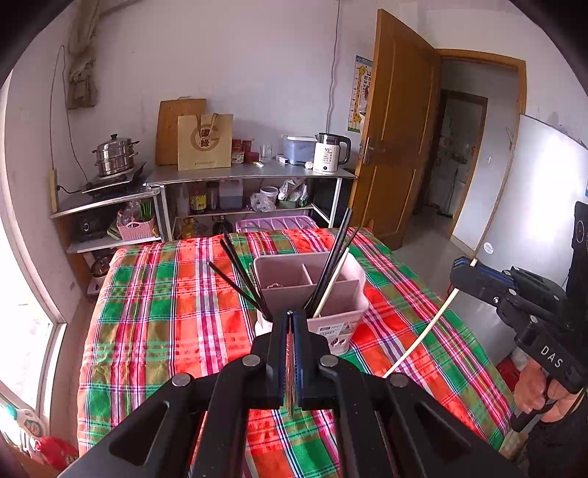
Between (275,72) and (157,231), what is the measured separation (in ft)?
4.20

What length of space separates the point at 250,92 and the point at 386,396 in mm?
1639

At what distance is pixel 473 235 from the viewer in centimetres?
214.8

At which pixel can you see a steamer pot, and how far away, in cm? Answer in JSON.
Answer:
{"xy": [116, 154], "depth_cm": 85.2}

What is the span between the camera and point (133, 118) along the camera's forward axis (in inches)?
38.96

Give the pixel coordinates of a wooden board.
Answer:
(173,129)

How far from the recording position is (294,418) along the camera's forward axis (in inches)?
9.89

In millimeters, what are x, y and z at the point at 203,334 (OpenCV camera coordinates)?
(-147, 130, 346)

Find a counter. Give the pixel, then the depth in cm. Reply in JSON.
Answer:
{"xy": [257, 173], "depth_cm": 113.4}

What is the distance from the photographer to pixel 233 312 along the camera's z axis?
39.5cm

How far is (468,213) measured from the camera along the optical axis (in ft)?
7.08

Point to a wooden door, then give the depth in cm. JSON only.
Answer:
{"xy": [397, 129], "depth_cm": 124.4}

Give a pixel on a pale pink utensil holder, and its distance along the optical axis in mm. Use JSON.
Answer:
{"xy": [342, 294], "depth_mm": 327}

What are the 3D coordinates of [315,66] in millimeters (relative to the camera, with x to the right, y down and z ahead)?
(174, -1370, 1187)

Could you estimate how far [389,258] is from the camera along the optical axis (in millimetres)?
605

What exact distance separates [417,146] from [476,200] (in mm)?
1417

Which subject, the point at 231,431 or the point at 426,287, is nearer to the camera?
the point at 231,431

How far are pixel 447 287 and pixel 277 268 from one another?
1.98 metres

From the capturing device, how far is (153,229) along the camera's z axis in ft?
3.41

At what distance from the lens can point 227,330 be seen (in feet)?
1.18

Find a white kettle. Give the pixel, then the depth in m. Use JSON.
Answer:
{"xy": [329, 153], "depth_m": 1.170}

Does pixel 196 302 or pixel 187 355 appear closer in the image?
pixel 187 355
